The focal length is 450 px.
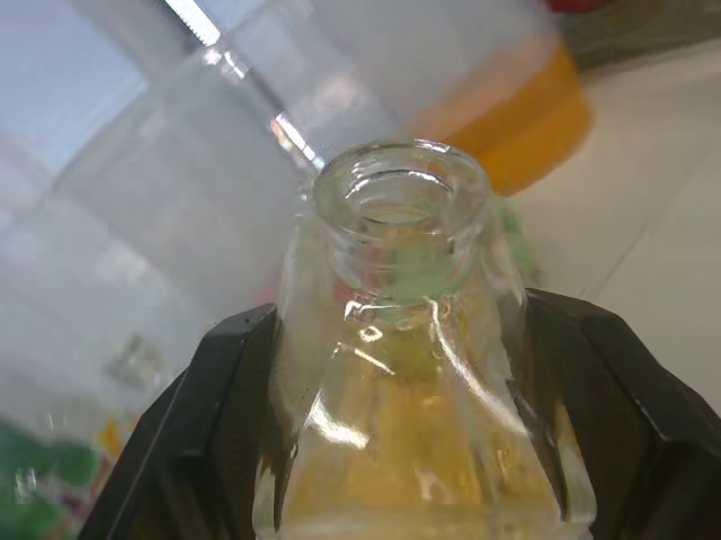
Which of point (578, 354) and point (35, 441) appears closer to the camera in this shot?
point (578, 354)

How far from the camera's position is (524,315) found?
3.42 inches

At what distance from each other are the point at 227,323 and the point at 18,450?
0.30 meters

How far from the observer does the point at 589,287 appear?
0.29 m

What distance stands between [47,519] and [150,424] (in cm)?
31.1

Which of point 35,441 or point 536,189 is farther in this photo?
point 536,189

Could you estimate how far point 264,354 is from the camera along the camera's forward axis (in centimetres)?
7.9

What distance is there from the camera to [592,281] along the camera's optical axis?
0.960 feet

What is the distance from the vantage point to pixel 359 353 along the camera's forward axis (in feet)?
0.28

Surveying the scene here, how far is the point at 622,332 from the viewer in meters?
0.07

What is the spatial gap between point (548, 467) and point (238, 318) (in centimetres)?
6.0

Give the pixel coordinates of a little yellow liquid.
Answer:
[424,449]

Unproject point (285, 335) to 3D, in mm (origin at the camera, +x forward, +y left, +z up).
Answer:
(87, 14, -13)

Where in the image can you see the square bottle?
(411, 370)

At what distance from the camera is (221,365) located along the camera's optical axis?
0.07m

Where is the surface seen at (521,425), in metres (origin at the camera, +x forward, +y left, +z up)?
(0.076, -0.028, -0.027)

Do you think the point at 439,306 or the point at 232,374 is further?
the point at 439,306

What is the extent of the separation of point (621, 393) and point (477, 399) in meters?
0.02

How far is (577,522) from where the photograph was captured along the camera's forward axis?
68 millimetres
